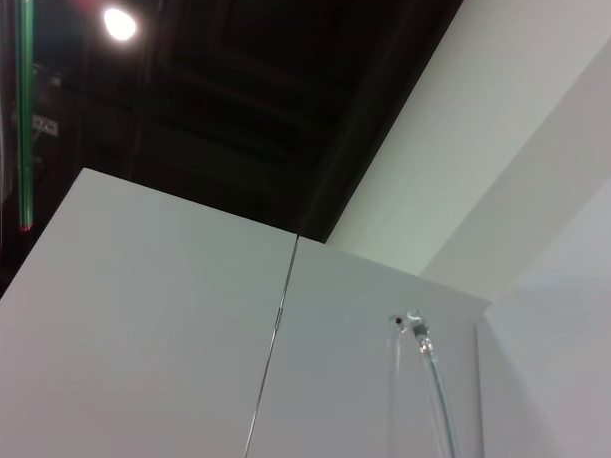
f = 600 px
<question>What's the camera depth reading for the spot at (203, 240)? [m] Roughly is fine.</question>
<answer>1.0</answer>
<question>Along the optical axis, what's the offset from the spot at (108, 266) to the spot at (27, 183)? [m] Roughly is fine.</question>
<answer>2.3</answer>
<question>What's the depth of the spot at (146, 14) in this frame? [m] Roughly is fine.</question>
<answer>2.6</answer>
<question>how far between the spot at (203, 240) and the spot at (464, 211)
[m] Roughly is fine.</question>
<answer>0.8</answer>
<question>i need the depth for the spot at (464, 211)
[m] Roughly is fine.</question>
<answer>1.6</answer>
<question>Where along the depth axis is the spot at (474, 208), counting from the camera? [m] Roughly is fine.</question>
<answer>1.5</answer>
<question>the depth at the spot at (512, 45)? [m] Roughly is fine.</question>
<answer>1.6</answer>
